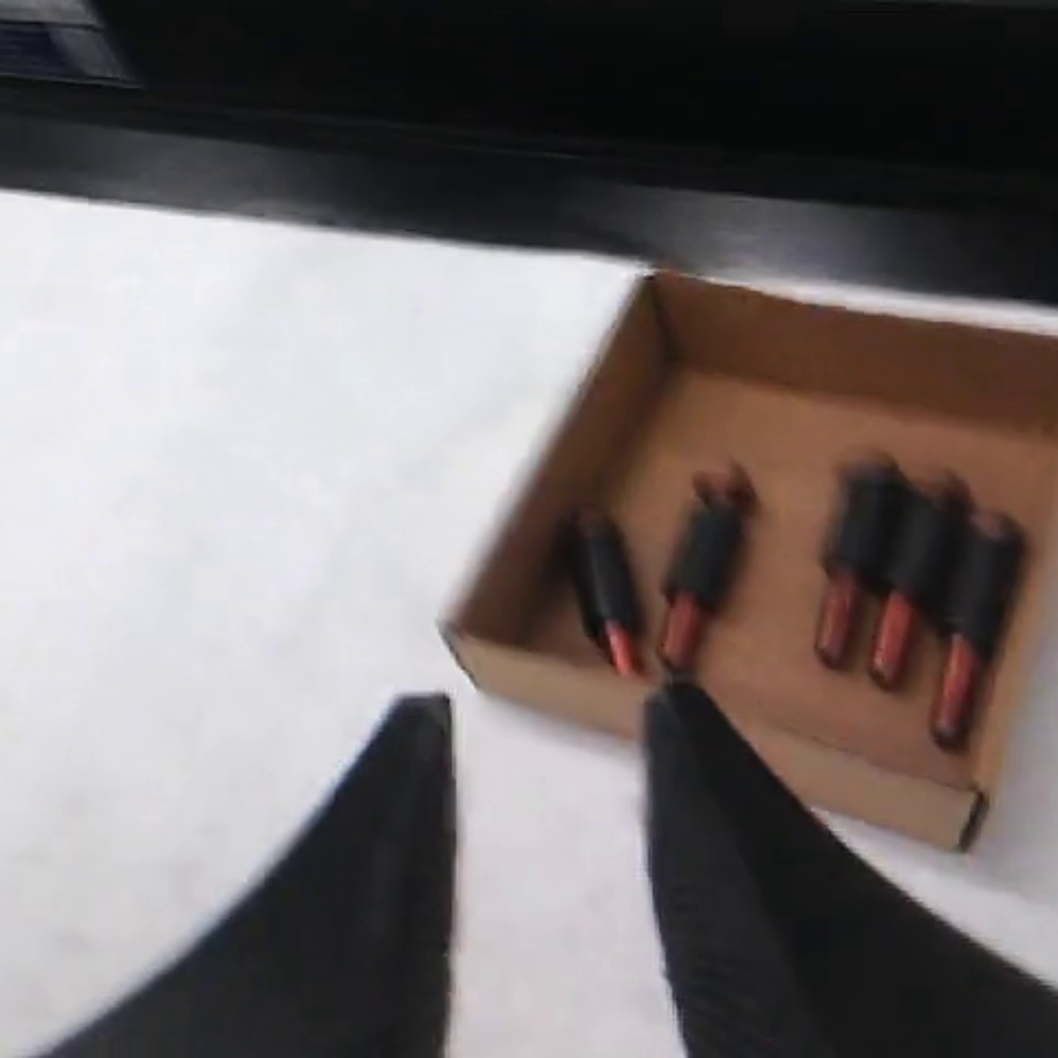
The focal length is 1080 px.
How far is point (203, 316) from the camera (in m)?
0.597
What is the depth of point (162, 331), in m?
0.594
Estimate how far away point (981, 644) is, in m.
0.353
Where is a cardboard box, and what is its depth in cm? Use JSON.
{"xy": [781, 452], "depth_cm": 44.0}
